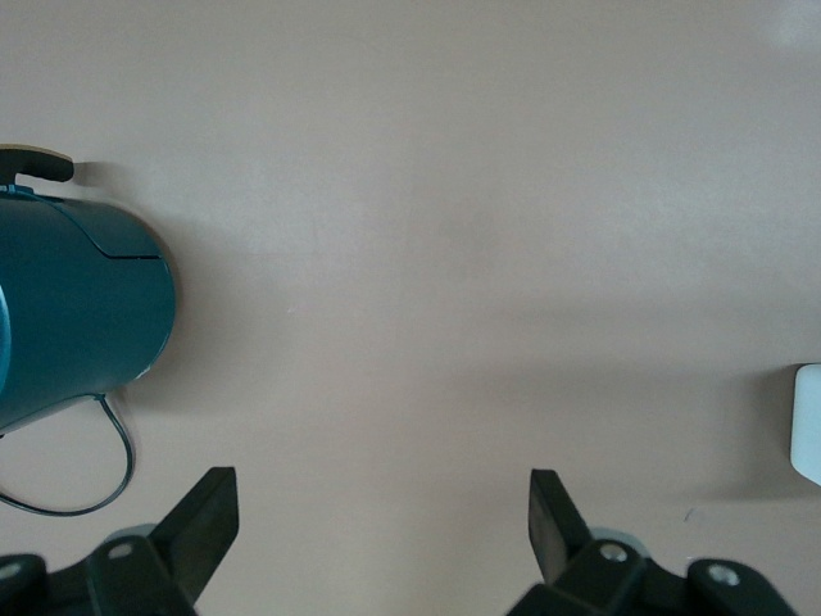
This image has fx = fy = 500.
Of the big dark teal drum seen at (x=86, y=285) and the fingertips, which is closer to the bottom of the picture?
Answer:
The fingertips are closer to the bottom edge than the big dark teal drum seen at (x=86, y=285).
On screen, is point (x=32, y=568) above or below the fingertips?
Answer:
Point (x=32, y=568) appears below the fingertips in the photo.
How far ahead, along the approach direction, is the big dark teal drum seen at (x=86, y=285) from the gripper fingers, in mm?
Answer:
Still 286 millimetres.
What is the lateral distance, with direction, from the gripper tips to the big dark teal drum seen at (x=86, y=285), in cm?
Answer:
28.6 centimetres to the left to line up with the big dark teal drum seen at (x=86, y=285).
